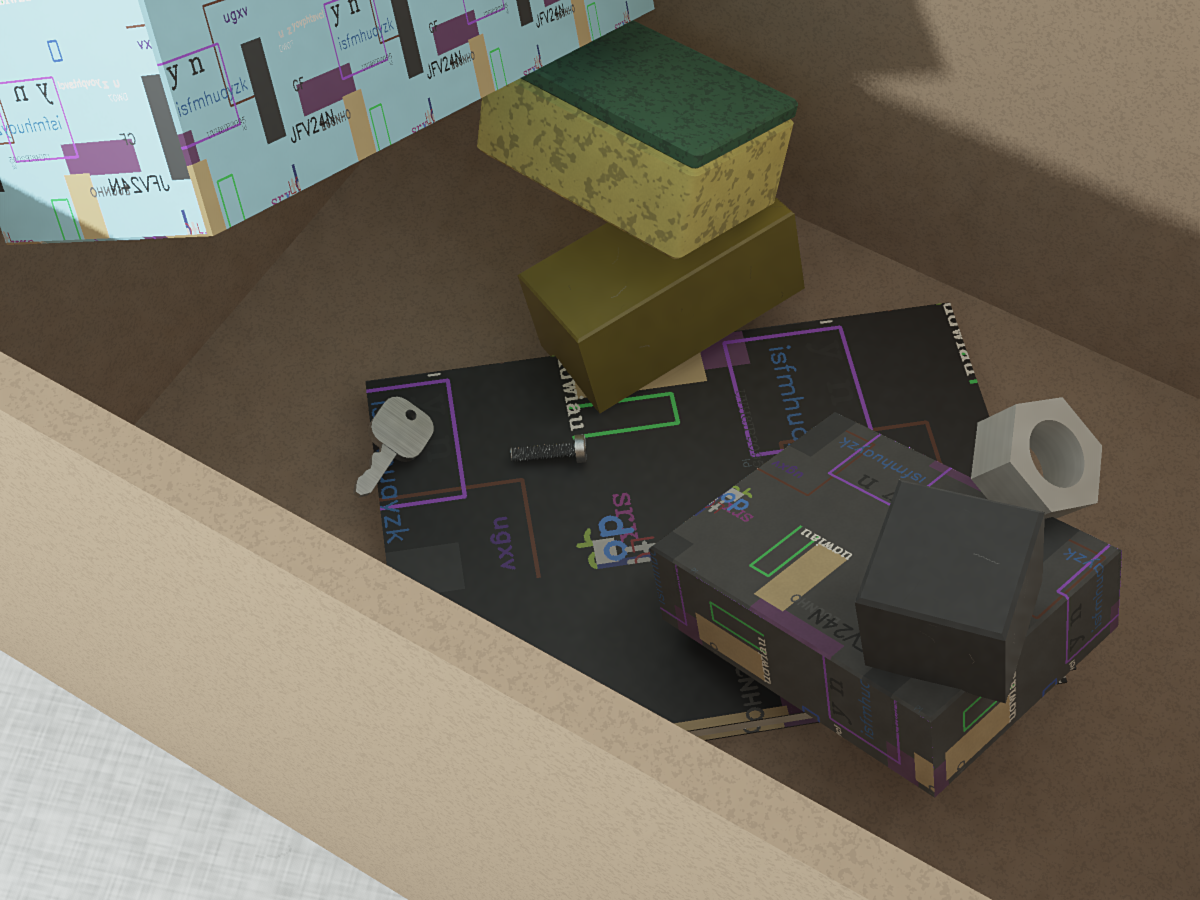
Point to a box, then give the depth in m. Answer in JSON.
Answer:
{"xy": [804, 579], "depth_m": 0.456}

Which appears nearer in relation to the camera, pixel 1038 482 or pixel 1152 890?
pixel 1038 482

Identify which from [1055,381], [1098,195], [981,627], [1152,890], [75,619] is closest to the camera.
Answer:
[981,627]

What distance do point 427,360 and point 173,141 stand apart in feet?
0.80

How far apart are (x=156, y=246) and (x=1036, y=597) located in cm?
29.5

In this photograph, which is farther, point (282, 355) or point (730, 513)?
point (282, 355)

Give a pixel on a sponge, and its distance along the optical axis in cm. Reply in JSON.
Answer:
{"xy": [645, 136], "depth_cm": 48.6}

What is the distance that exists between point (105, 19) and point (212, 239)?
8.77 inches

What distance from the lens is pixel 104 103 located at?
1.101ft

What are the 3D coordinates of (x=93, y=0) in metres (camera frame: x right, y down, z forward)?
(-0.103, -0.092, 0.325)

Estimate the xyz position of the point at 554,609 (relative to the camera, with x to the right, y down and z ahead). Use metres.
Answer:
(-0.015, 0.051, 0.509)

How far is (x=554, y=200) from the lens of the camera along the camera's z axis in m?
0.61

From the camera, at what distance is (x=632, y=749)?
27.2cm

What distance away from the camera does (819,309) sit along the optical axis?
58.5 cm

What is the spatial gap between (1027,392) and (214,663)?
1.047 feet

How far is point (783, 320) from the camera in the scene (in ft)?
1.91

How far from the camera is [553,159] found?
0.52 m

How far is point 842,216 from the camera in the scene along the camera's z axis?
1.944 feet

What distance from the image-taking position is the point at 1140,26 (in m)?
0.46
